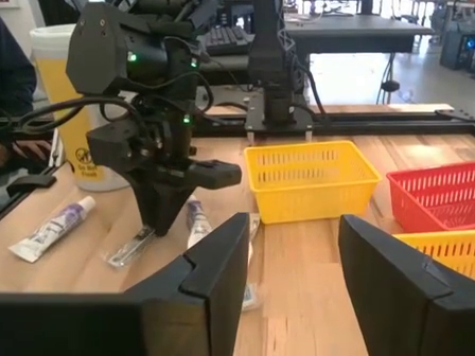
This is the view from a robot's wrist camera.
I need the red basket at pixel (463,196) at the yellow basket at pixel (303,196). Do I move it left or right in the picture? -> left
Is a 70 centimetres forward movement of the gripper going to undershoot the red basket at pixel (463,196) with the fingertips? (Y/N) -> N
